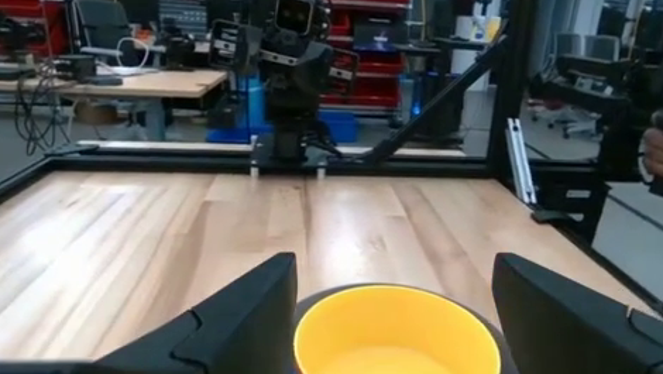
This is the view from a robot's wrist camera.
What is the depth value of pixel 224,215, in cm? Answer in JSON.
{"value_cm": 61.0}
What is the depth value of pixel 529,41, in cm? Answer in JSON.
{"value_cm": 71.7}
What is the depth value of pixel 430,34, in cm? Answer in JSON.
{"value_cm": 396.2}
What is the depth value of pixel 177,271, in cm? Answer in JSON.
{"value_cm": 47.0}
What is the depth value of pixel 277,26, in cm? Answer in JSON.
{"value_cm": 58.8}
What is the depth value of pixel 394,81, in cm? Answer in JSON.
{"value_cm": 403.2}
